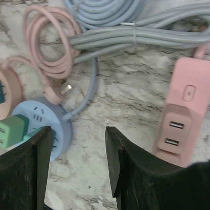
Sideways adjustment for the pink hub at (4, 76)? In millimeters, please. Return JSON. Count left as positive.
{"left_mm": 130}
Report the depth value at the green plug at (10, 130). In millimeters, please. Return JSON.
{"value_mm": 272}
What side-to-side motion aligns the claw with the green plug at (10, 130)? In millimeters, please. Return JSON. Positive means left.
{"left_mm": 103}
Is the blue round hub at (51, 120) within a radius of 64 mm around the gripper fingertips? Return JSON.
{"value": false}
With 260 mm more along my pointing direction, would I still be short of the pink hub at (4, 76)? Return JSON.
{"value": false}
